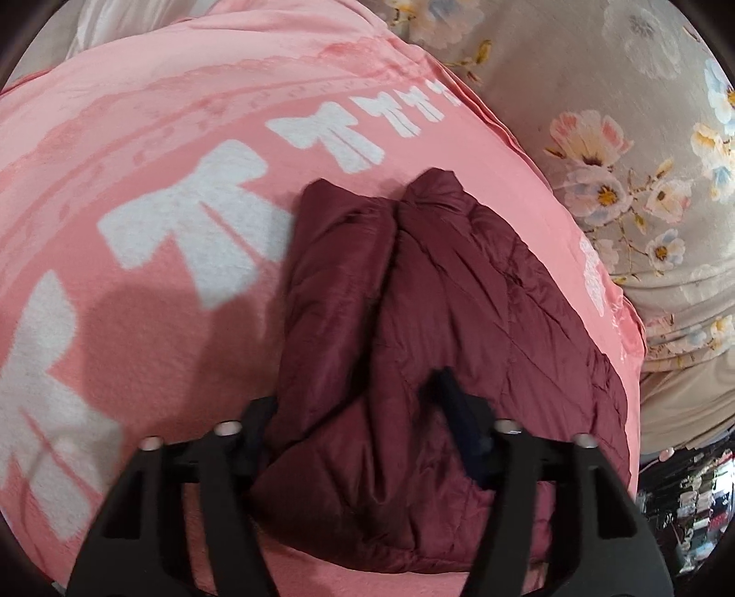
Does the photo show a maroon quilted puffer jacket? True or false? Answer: true
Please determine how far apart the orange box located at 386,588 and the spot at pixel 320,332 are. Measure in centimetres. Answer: I can't spot any orange box.
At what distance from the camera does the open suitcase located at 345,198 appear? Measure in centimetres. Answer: No open suitcase in view, so I can't say.
